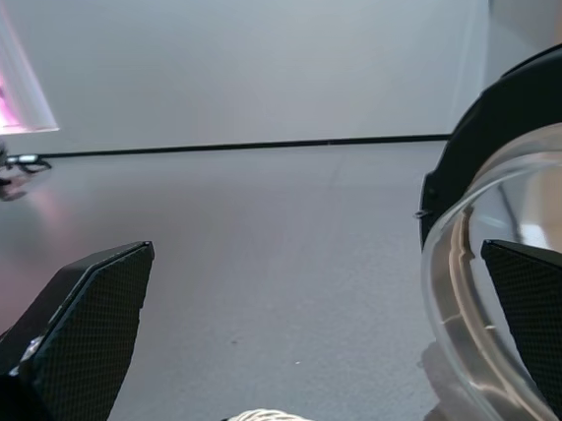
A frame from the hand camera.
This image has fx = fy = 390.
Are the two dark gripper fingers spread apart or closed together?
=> Spread apart
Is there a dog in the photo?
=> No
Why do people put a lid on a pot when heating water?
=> A lid keeps the heat in so the water boils faster.
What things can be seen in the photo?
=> Grey surface, pale wall, black gripper fingers, clear curved object, pale stringy item
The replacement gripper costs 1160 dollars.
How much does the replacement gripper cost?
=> The replacement gripper costs 1160 dollars.
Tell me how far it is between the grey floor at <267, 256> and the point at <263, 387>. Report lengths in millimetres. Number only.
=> 446
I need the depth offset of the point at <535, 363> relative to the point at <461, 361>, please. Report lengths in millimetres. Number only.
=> -293
